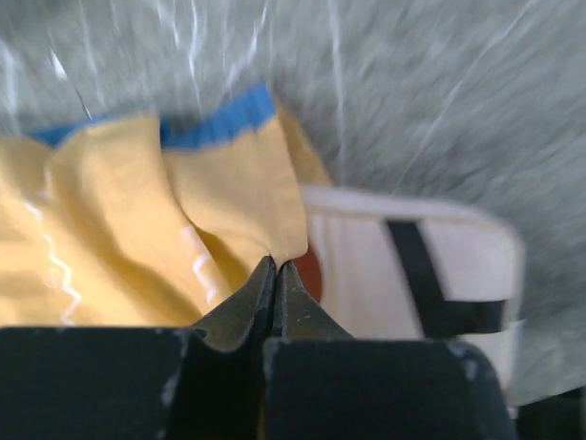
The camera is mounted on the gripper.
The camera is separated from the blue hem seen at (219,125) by 0.263 m.
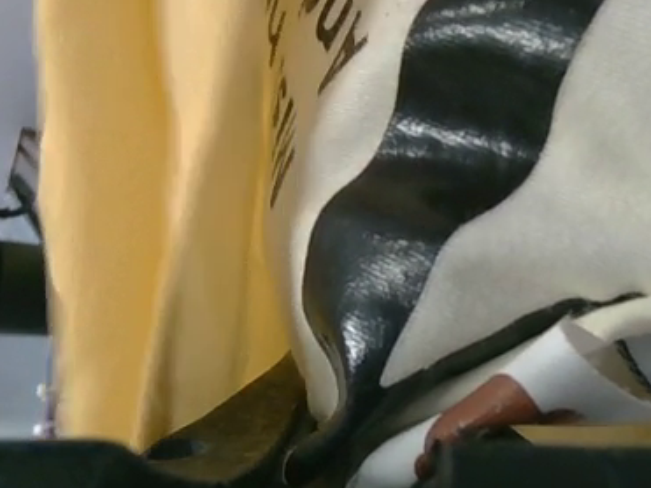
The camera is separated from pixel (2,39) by 0.688 m.
